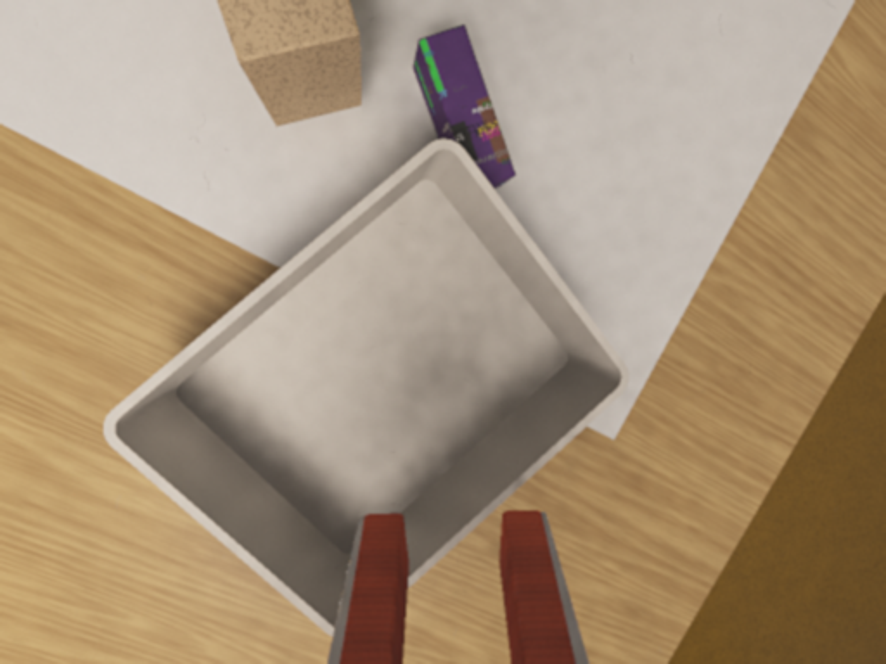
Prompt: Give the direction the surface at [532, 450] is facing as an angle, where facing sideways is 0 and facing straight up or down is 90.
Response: Approx. 1 deg

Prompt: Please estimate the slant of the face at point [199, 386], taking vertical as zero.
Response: Approx. 90 deg

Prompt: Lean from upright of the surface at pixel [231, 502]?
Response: Approx. 0 deg

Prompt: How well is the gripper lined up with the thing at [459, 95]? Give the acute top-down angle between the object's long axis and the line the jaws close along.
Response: Approx. 70 deg

